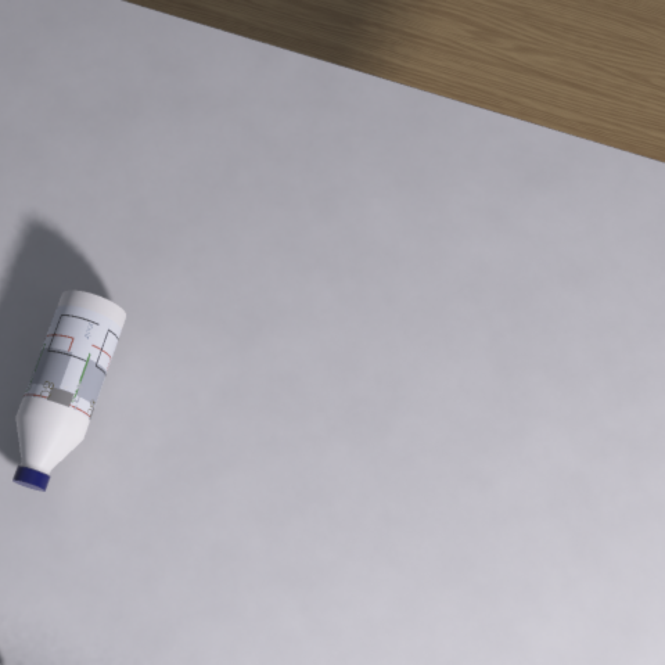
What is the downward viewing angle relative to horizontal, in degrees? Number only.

70

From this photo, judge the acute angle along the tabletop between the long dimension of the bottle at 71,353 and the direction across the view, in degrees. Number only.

76

